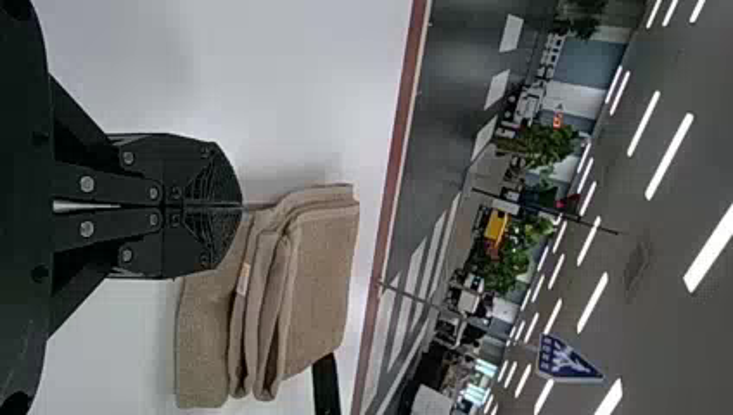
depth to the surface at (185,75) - 0.24 meters
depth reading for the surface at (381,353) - 4.98 meters
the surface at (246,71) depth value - 0.28 meters
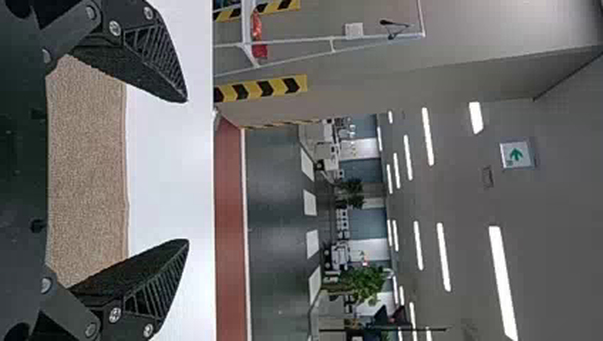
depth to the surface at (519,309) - 3.26 meters
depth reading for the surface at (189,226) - 0.47 meters
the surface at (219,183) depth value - 2.67 meters
